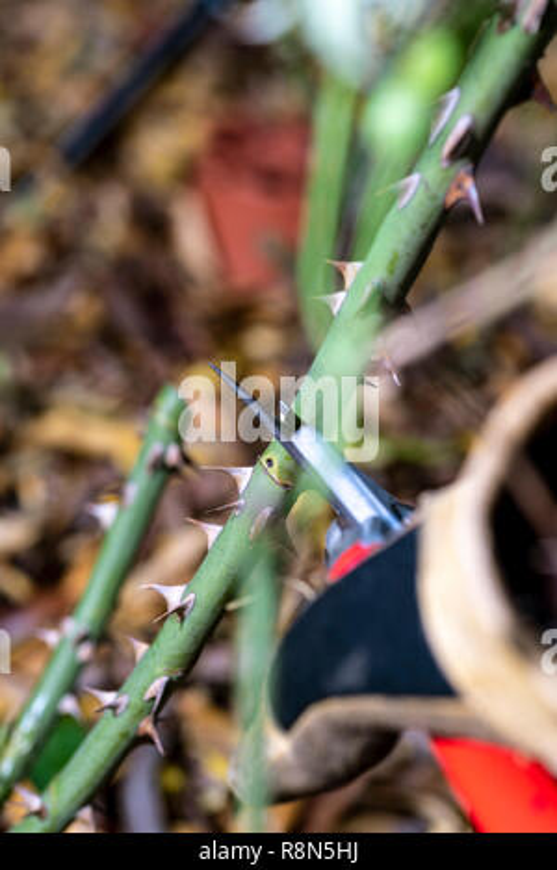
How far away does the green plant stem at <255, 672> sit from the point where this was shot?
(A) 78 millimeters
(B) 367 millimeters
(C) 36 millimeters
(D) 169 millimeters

B

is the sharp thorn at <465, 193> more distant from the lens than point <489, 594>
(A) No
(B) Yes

B

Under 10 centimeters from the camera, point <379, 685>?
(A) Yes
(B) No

B

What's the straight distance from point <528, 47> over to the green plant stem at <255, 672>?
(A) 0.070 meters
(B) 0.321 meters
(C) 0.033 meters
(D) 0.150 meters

D

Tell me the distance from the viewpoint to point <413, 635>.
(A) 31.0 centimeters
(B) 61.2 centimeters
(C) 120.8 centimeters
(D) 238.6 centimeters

A

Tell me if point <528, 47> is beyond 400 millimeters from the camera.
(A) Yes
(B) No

B

